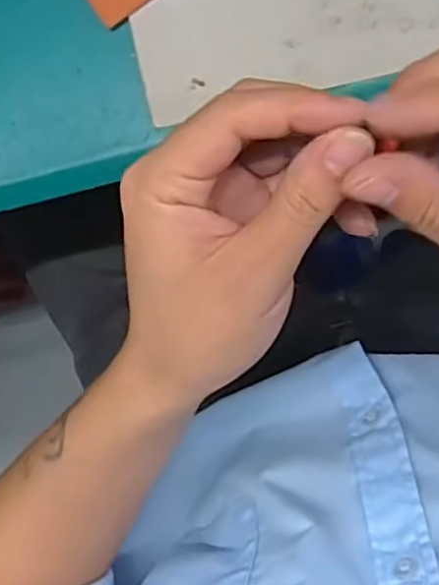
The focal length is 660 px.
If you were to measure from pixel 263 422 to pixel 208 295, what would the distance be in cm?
20.7

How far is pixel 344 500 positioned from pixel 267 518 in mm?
43

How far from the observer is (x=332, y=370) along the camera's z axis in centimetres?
40.0

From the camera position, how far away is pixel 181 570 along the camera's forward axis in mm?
354

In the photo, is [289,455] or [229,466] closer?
[289,455]

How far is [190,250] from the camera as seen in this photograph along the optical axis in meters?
0.227

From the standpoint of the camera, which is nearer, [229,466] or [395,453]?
[395,453]

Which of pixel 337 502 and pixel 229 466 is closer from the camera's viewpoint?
pixel 337 502

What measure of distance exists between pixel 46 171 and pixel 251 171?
0.110 metres

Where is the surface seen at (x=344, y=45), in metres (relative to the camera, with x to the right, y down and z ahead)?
(0.054, -0.107, 0.278)

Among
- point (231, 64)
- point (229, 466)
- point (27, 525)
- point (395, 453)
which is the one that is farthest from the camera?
point (229, 466)

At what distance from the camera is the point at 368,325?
48.5 centimetres

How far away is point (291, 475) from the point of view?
363mm

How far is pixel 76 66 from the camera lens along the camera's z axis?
300 mm

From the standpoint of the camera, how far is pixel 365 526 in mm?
330

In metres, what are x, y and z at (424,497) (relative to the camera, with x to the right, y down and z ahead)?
(0.106, 0.105, 0.334)

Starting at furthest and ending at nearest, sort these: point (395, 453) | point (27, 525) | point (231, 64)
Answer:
1. point (395, 453)
2. point (27, 525)
3. point (231, 64)

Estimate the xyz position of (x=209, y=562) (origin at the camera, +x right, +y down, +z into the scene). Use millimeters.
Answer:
(-5, 143, 352)

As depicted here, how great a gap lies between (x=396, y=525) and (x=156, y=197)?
0.691ft

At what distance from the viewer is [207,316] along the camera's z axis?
0.764 feet

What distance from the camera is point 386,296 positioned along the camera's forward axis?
18.62 inches

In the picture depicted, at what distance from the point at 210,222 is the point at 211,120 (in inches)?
1.39
